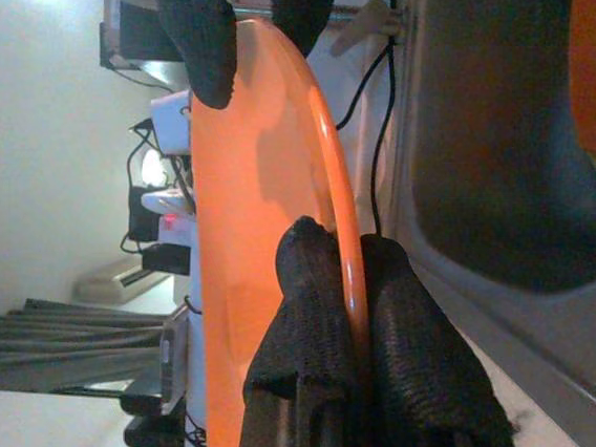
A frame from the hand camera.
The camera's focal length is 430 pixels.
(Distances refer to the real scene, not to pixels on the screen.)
Operator: How far is the spot at (251,278) from the spot at (444,353)? No need to be exact.
Robot: roughly 164 mm
Operator: how far is the spot at (394,361) from the spot at (417,67) in real life
No need to be exact.
Robot: I get 421 mm.
Operator: The spot at (593,107) and the spot at (444,353): which of them is farther from the lens?
Robot: My answer is the spot at (593,107).
Operator: Tell me the distance between the camera and the spot at (394,361). No need to be exact.
Robot: About 61 mm from the camera.
